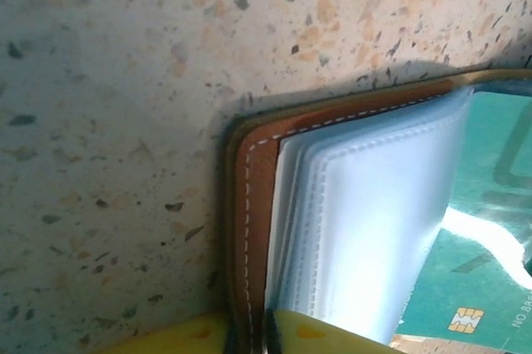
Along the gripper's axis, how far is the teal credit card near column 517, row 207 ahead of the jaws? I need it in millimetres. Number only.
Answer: 30
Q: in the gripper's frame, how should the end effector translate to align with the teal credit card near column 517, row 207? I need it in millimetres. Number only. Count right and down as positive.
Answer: +72, -16
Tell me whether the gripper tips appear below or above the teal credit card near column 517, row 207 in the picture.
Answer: below
